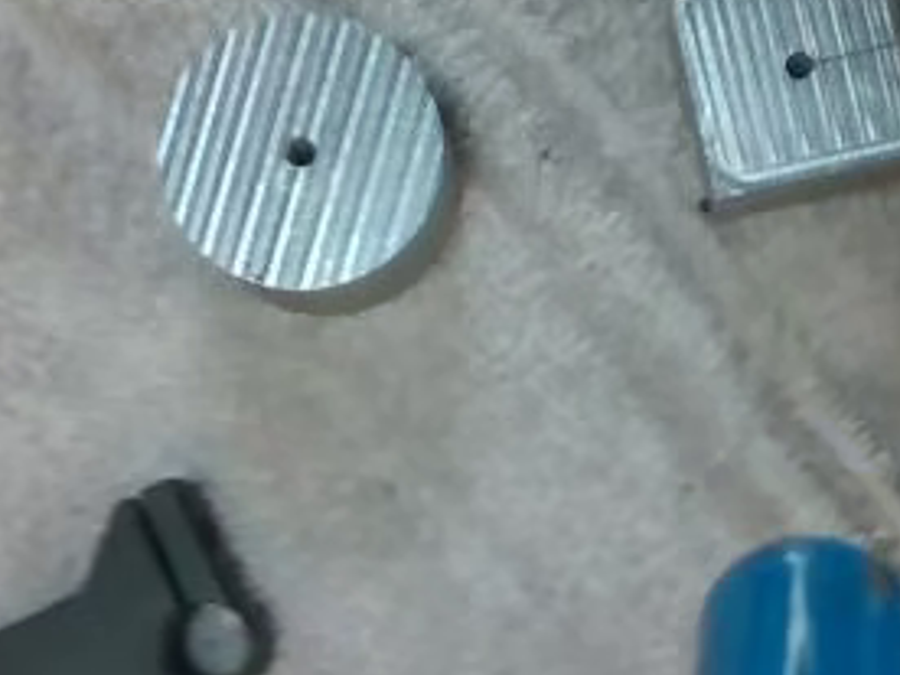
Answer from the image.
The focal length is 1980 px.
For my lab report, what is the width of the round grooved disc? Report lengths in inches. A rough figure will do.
Best guess: 2 inches.
